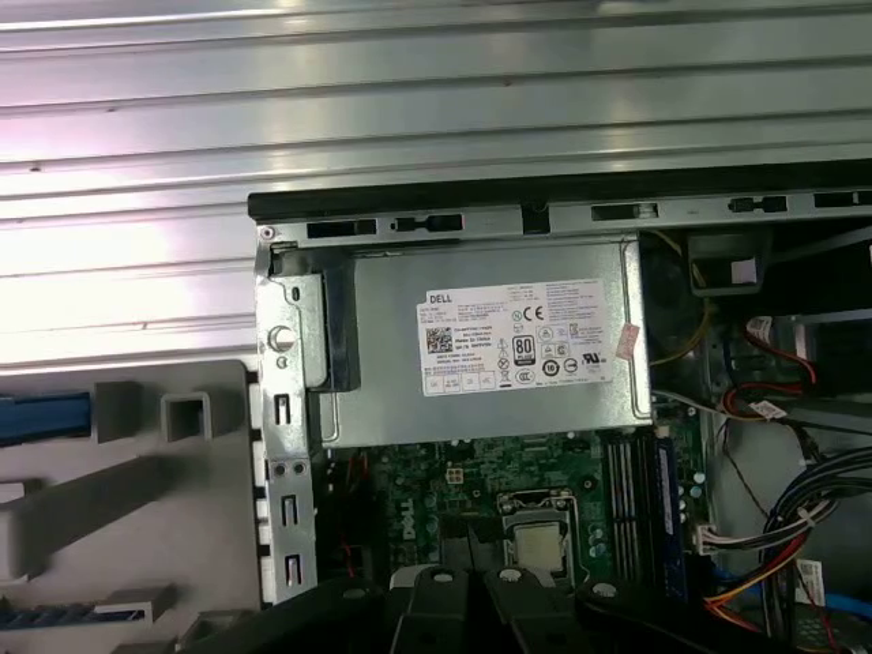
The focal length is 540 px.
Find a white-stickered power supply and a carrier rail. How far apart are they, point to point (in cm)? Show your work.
White-stickered power supply: pixel (477, 342), depth ≈ 22.0 cm
Carrier rail: pixel (41, 416), depth ≈ 28.8 cm
Gap across the image ≈ 23.3 cm
Depth gap = 28.8 − 22.0 = 6.8 cm
Distance = √(gap across the image² + depth gap²) = √(23.3² + 6.8²) = 24.3 cm
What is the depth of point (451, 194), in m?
0.21
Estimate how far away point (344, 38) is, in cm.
38.6
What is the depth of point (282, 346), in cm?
20.5
